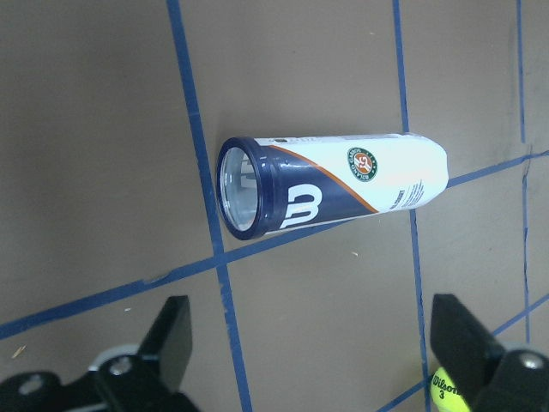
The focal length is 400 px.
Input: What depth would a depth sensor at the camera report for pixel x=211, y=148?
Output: 32.8 centimetres
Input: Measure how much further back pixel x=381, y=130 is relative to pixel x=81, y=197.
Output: 14.6 centimetres
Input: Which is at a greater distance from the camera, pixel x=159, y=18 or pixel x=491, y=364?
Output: pixel x=159, y=18
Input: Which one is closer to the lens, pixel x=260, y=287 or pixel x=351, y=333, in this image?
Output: pixel x=260, y=287
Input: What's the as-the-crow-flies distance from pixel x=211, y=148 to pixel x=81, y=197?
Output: 10.4 centimetres
